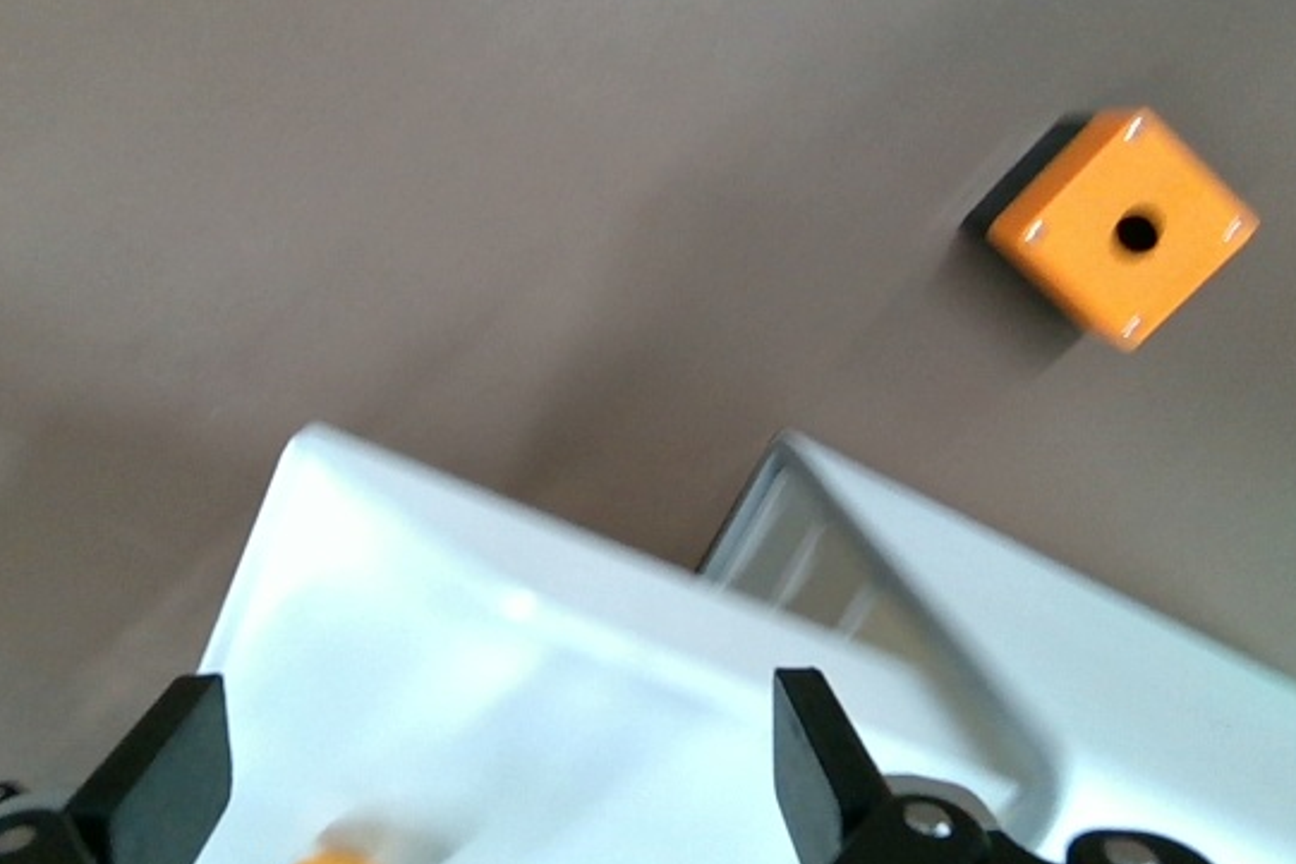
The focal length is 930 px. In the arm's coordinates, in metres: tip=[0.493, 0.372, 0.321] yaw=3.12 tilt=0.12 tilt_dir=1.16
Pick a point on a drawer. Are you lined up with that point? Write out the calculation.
Drawer: pixel (511, 707)
Spot straight below the gripper: (563, 321)
Error right in the picture ≈ -0.007 m
Error up in the picture ≈ -0.063 m
Picture right, in the arm's axes = (cos(yaw), sin(yaw)) = (cos(3.12), sin(3.12)) = (-1.000, 0.022)
Picture up, in the arm's axes = (-sin(yaw), cos(yaw)) = (-0.022, -1.000)
Move = error right × picture right + error up × picture up = -0.007 × (-1.000, 0.022) + (-0.063) × (-0.022, -1.000) = (0.008, 0.063) m
New position = tip + move = (0.493, 0.372) + (0.008, 0.063) = (0.501, 0.435) m
Distance to move = √(0.008² + 0.063²) = 0.064 m
Lined up (within 0.02 m)? 0.064 ≥ 0.02, so no
